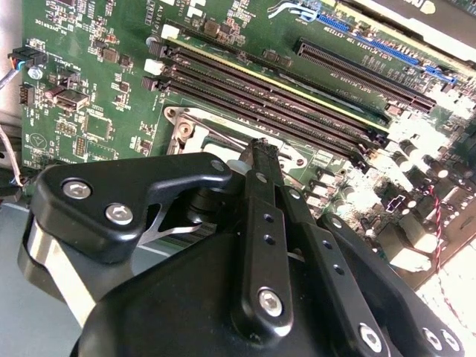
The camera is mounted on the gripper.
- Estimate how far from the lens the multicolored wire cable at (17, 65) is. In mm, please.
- About 162 millimetres.
